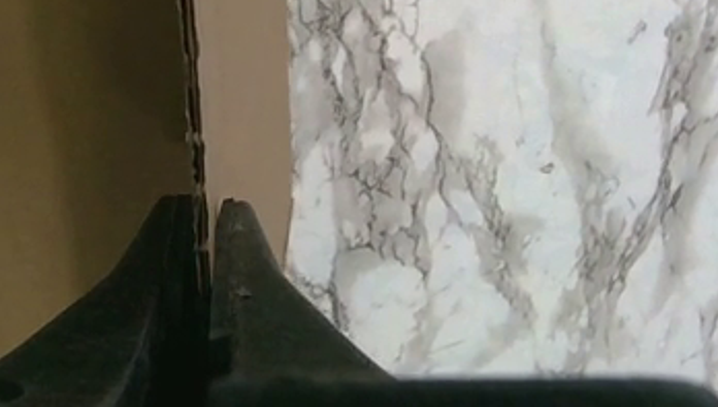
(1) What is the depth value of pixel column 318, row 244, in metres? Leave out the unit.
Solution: 0.433
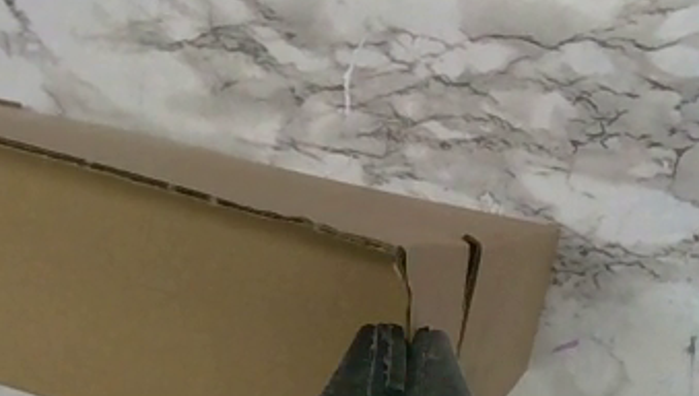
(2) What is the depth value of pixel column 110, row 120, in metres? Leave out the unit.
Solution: 0.428
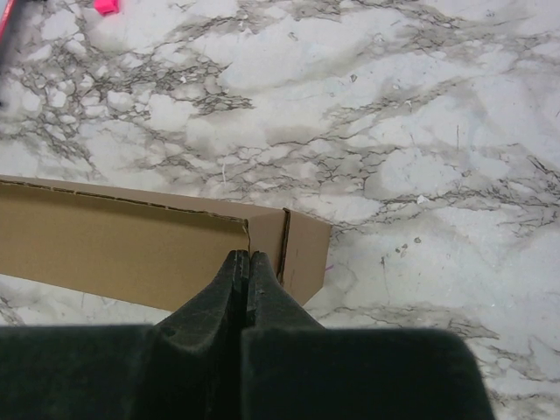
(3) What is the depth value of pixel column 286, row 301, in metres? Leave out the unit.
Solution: 0.092
